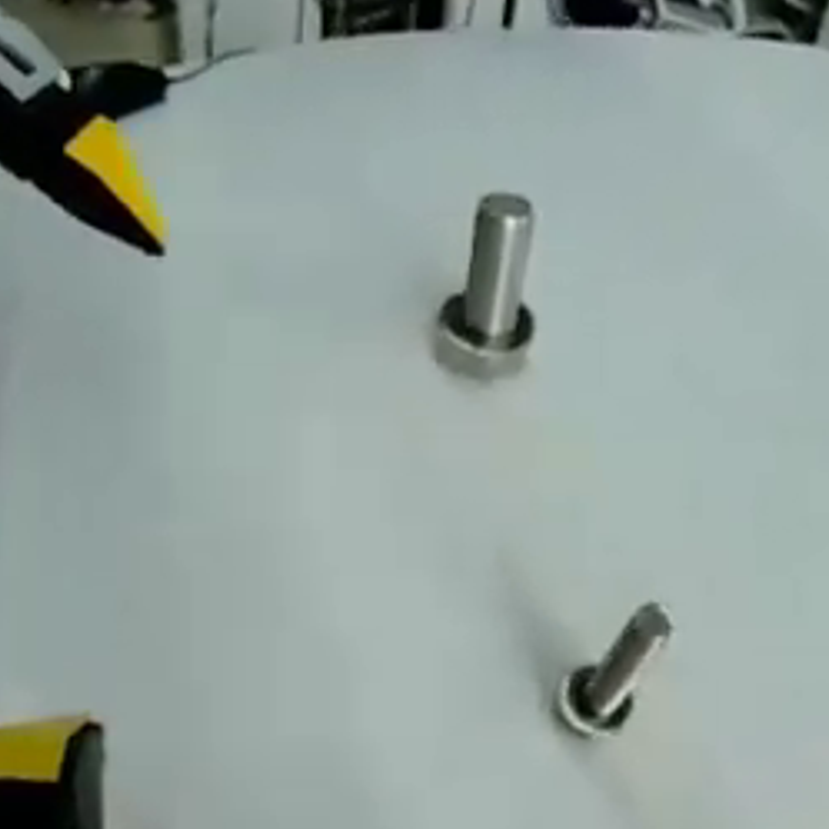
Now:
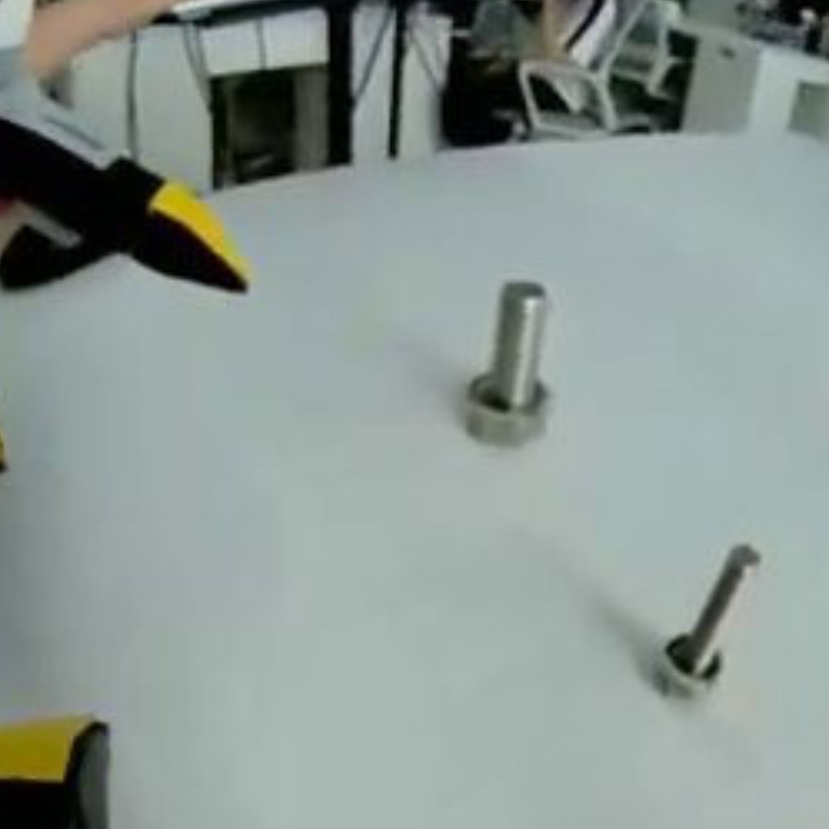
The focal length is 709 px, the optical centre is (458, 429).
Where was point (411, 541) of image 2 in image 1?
[330, 487]
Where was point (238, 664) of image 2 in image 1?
[114, 599]
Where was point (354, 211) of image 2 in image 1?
[402, 84]
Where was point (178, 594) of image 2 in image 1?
[80, 510]
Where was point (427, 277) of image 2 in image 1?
[457, 168]
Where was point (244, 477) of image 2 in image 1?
[181, 385]
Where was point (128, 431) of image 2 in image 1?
[85, 317]
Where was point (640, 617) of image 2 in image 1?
[561, 632]
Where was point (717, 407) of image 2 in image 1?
[746, 375]
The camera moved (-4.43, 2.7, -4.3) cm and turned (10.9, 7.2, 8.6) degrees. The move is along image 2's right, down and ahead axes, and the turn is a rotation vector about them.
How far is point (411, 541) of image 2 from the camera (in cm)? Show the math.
Match in image 1: (330, 487)
Lens distortion: small
Without the rotation = (330, 487) rotated by (-10.9, -7.2, -8.6) degrees = (250, 658)
Parallax in x = 250 - 411 = -161 px
Pixels from centre = 250 - 458 = -208 px
Depth = (focal length * move right - pixels from centre * move ahead) / parallax = (709 * (-4.43) - (-208) * (-4.3)) / (-161) = (-3140.87 - 894.4) / (-161) = -4035.27 / (-161) = 25.1 cm
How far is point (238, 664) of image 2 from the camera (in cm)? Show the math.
Match in image 1: (114, 599)
Lens distortion: too large to triangulate
Estimated depth ~ 20.3 cm
